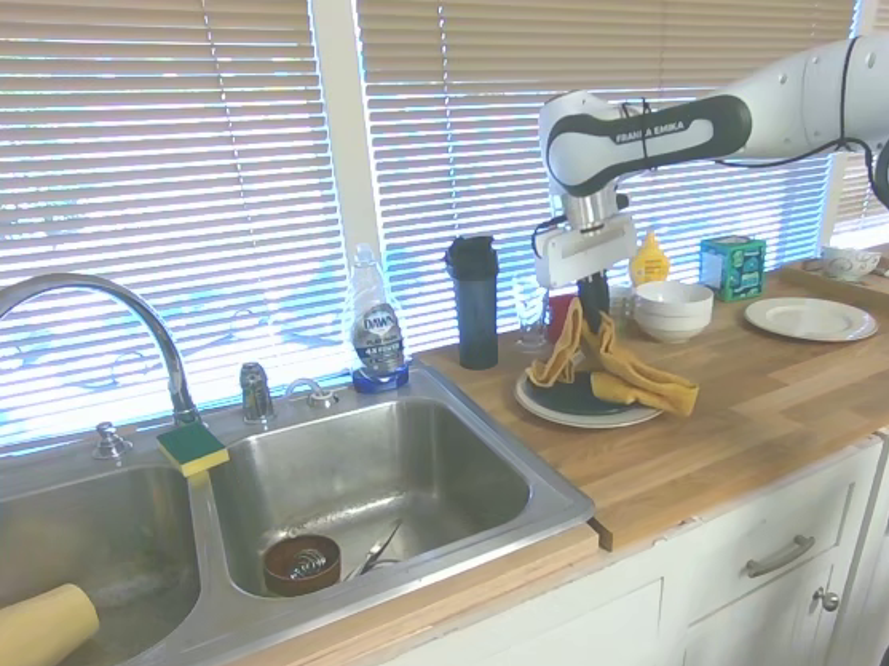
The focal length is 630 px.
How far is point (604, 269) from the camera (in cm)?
97.8
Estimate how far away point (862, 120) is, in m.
0.623
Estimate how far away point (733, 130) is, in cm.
67.0
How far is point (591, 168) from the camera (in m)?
0.766
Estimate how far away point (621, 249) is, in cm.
99.4
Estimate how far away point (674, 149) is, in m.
0.709
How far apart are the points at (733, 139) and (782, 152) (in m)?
0.063
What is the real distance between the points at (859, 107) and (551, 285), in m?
0.430
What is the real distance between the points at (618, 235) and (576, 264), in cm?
10.2
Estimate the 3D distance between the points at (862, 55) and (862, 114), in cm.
5.3
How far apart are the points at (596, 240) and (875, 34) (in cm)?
43.0
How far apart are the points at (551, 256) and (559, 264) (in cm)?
2.0
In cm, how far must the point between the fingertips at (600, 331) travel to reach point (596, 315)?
3.6
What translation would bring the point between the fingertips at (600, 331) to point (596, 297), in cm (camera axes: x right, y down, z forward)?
-1.2, -4.9, -3.5
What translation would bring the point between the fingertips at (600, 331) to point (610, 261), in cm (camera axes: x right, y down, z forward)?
0.9, -10.6, -3.8
